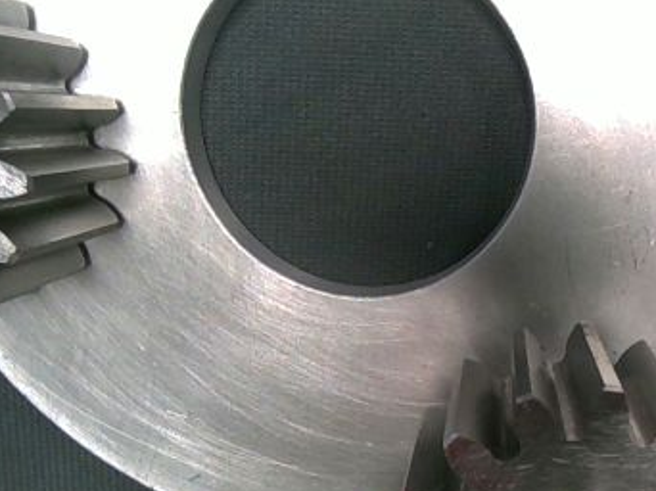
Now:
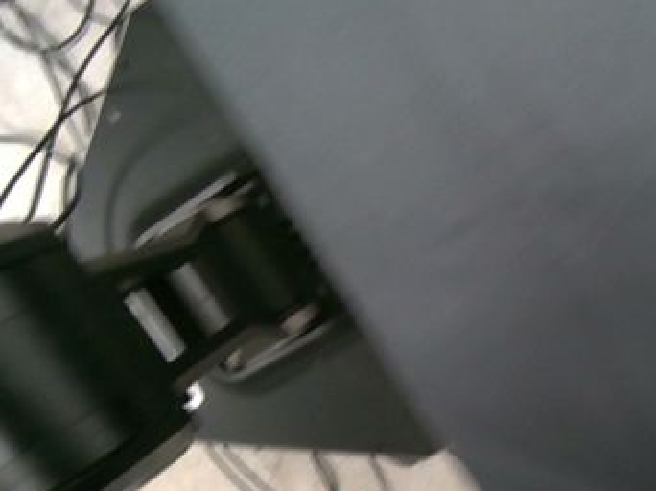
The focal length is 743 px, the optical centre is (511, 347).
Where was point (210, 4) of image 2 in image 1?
out of view
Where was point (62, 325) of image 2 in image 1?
out of view
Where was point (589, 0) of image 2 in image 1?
out of view
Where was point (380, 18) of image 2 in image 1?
out of view
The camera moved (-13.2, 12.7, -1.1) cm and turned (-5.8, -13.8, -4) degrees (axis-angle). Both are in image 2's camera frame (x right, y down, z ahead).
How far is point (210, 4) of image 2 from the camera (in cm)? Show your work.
Same point in image 1: out of view, so can't triangulate
Depth ≈ 20.5 cm
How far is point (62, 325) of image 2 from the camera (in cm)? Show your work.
Same point in image 1: out of view, so can't triangulate
Depth ≈ 44.5 cm
